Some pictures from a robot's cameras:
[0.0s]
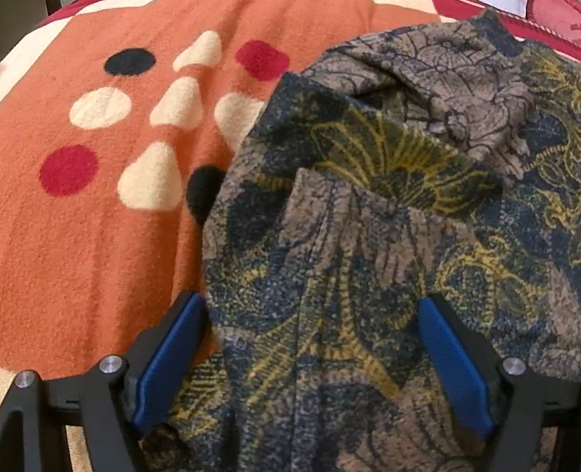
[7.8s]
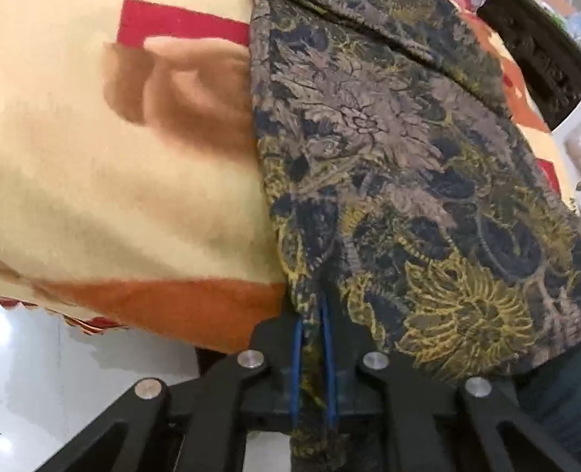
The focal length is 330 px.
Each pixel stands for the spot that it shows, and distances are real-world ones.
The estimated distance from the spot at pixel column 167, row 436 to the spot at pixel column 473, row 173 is 10.0 inches.
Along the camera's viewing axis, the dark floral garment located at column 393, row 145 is 7.5 inches out.
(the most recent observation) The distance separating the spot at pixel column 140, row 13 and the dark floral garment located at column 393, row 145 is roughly 6.9 inches.
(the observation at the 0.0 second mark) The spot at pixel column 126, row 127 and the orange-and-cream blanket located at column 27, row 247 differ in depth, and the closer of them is the orange-and-cream blanket located at column 27, row 247.
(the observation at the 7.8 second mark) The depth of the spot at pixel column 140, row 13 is 5.8 inches.
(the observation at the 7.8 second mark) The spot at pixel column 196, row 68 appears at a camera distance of 5.9 inches.
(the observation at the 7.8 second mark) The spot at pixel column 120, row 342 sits 20.7 inches from the camera.
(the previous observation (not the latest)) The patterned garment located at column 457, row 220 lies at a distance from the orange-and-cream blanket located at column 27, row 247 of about 7.0 inches.
